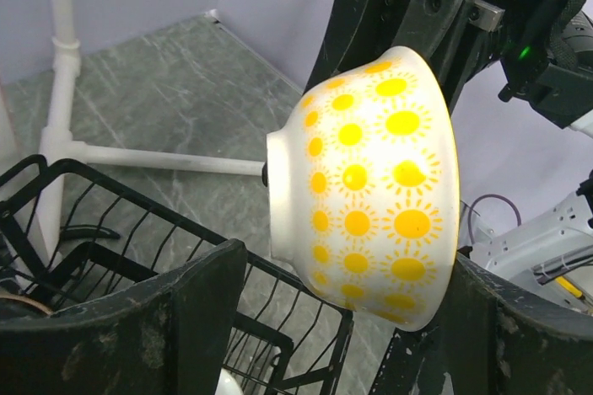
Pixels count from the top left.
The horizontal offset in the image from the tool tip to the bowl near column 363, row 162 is 1.0 centimetres right.
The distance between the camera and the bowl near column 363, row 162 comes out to 11.4 centimetres.
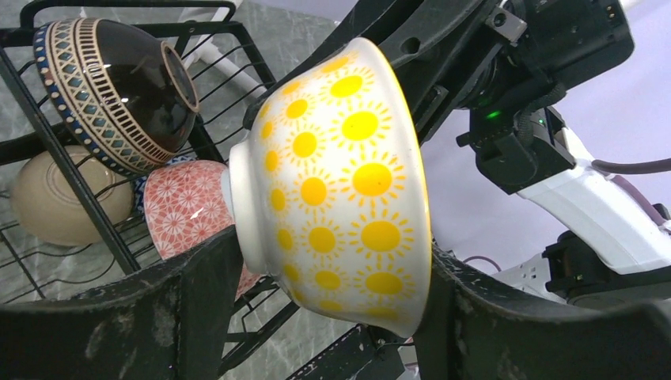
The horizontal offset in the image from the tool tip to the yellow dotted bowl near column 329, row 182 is 0.5 centimetres right.
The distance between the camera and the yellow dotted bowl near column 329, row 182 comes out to 9.7 centimetres.
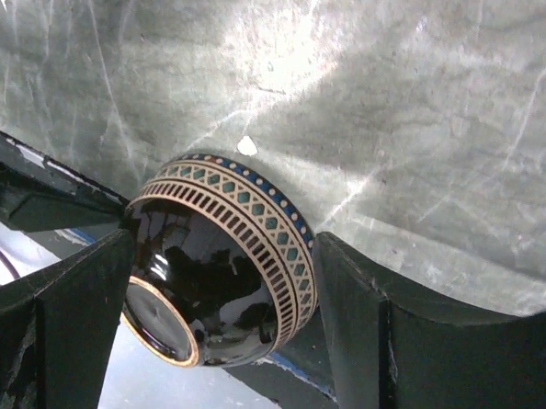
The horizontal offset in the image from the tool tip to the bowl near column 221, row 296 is 0.1 centimetres left.
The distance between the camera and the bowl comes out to 16.1 centimetres.
